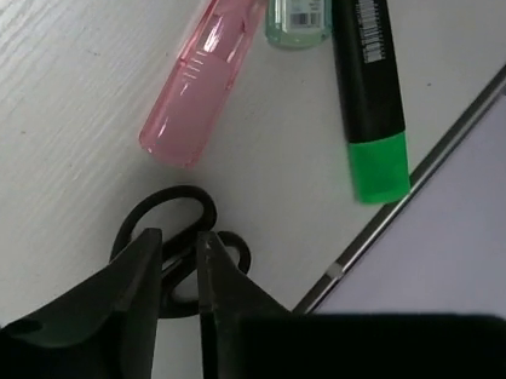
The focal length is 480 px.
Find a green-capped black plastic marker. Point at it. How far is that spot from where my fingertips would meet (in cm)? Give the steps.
Where the fingertips would meet: at (178, 241), depth ≈ 14.9 cm
Green-capped black plastic marker: at (369, 88), depth ≈ 20.9 cm
Ahead = object depth - fingertip depth = 20.9 - 14.9 = 6.0 cm
Right of the fingertips ≈ 8.2 cm
Down from the fingertips ≈ -6.0 cm
Distance = sqrt(ahead^2 + right^2 + down^2) = sqrt(6.0^2 + 8.2^2 + (-6.0)^2) = 11.8 cm
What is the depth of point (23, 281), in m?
0.22
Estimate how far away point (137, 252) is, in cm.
12.0
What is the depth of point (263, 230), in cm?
23.4
